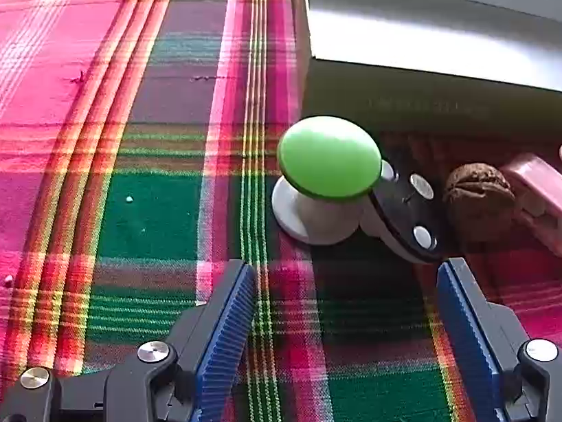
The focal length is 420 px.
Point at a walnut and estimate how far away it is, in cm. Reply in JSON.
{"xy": [475, 198], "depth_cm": 14.4}
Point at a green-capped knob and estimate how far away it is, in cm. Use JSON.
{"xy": [328, 158], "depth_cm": 13.1}
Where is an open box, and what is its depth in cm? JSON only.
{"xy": [454, 38], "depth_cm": 25.2}
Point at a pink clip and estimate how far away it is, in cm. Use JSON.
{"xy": [552, 201], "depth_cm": 15.0}
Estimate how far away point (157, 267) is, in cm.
12.8
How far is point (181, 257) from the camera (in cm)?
13.3
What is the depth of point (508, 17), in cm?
29.2
